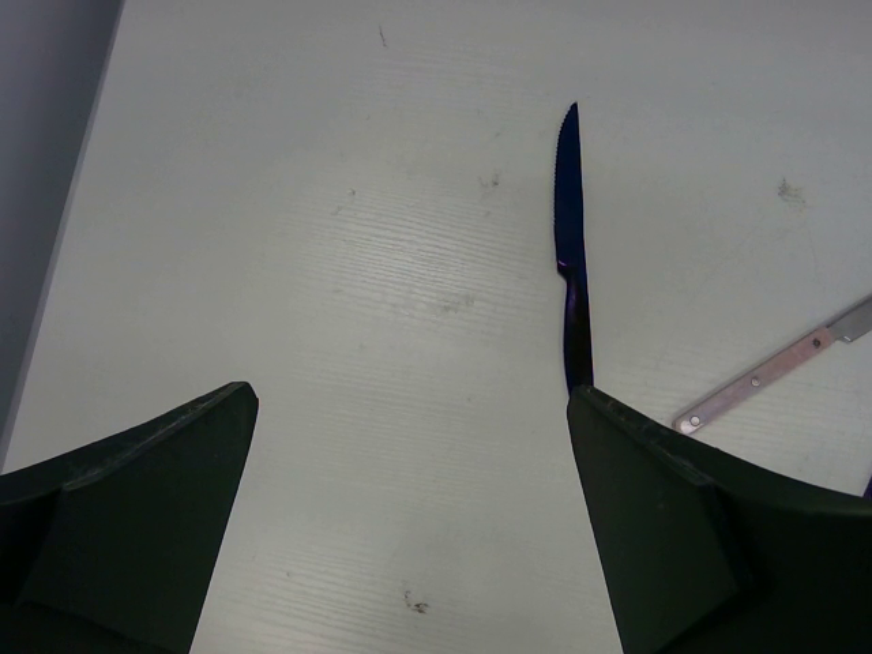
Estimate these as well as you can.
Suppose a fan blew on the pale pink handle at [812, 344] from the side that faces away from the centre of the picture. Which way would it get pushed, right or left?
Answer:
Left.
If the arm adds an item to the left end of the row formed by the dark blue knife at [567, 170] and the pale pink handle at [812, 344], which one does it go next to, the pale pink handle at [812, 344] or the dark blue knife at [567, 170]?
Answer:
The dark blue knife.
